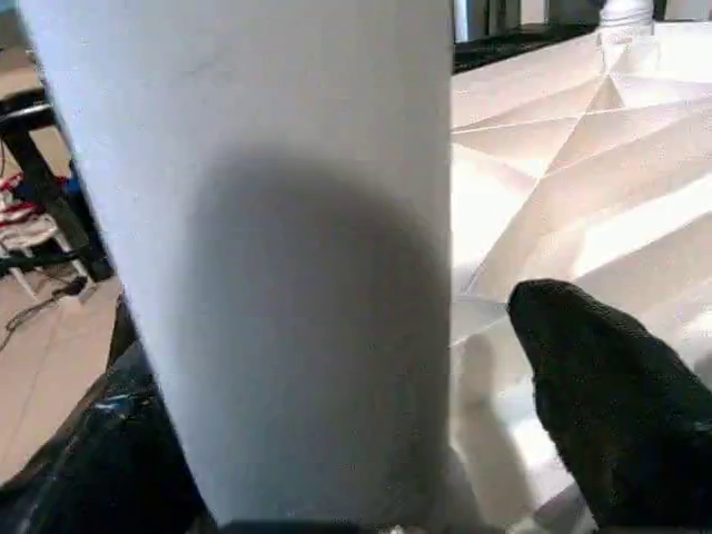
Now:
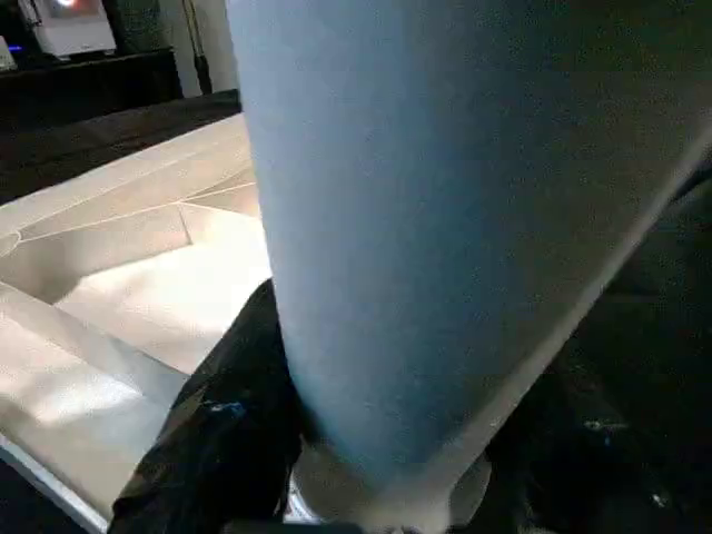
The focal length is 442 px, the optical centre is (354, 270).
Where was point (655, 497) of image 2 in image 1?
on the gripper
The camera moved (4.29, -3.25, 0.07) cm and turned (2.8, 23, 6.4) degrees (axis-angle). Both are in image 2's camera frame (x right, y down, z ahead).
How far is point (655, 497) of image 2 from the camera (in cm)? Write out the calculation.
In image 1: it moves with the camera, so can't triangulate
Depth by eye ≈ 5.8 cm
